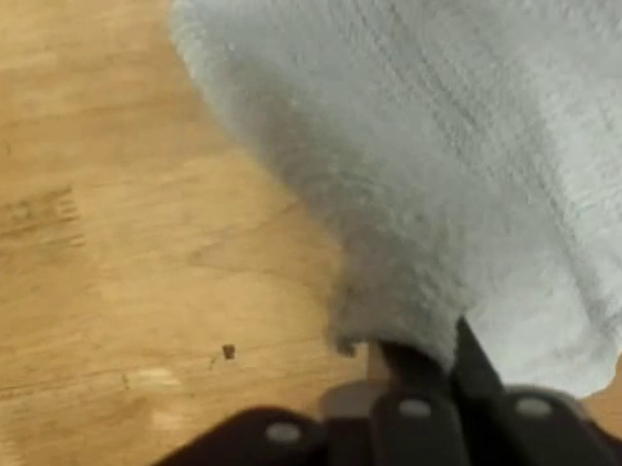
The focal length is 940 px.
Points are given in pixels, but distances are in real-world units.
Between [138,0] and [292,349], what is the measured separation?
133 mm

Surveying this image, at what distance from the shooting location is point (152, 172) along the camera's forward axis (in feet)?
1.012

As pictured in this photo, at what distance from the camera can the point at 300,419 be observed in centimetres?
12.4

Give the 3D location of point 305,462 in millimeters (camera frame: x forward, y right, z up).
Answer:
(117, -1, -29)

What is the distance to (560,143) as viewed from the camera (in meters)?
0.291

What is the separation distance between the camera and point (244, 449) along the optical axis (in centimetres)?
11.6

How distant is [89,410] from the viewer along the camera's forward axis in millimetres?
346

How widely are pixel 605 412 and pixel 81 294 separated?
0.195 m

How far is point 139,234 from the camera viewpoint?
0.317 meters

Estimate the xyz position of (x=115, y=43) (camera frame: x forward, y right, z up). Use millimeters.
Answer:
(291, -61, 59)

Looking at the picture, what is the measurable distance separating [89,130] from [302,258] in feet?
0.274

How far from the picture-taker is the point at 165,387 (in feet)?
1.124

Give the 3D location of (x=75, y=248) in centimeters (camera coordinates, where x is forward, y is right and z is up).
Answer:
(31.9, -8.1, -0.5)

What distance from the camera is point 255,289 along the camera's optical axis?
0.327 meters

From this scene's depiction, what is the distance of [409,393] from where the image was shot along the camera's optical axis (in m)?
0.134
